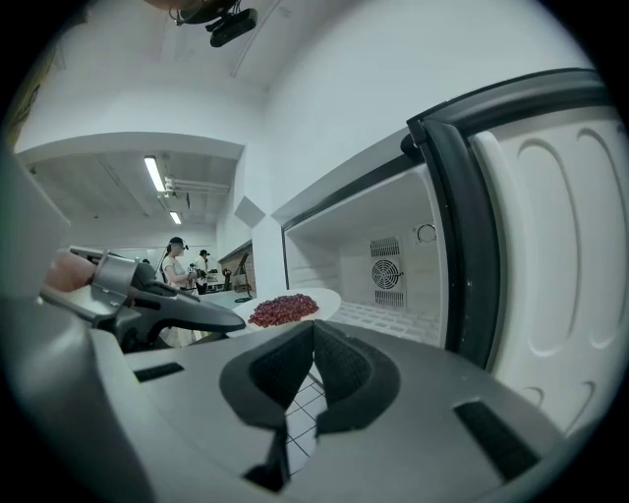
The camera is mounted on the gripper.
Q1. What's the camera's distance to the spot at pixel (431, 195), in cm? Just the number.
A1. 12.7

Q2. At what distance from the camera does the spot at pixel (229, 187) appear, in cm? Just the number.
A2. 275.7

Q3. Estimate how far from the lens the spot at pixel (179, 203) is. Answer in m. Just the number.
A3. 3.048

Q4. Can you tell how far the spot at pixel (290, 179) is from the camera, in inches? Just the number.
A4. 31.1

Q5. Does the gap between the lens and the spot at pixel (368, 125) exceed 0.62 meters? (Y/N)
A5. N.

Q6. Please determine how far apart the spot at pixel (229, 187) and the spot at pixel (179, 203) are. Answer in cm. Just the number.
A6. 182.3

